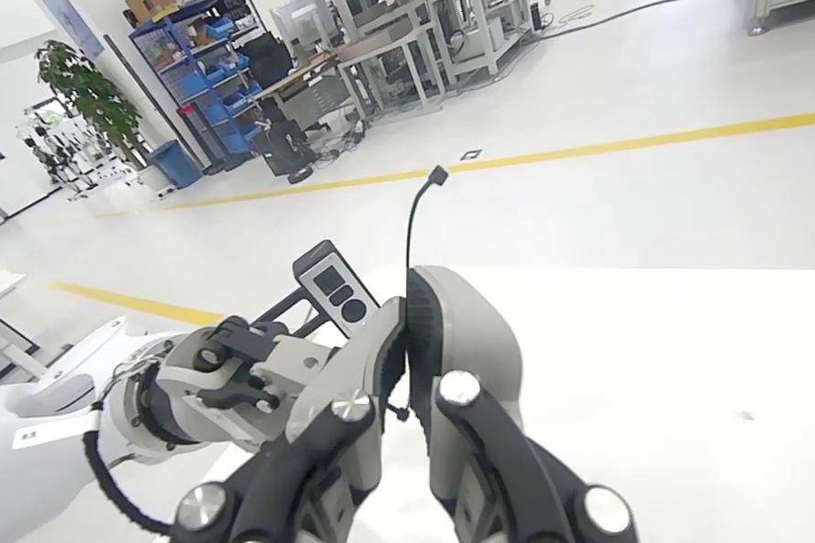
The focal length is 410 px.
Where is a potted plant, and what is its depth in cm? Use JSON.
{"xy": [75, 80], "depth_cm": 436.9}
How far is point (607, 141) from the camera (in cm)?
216.4
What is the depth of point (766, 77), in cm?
199.5
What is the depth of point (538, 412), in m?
0.40
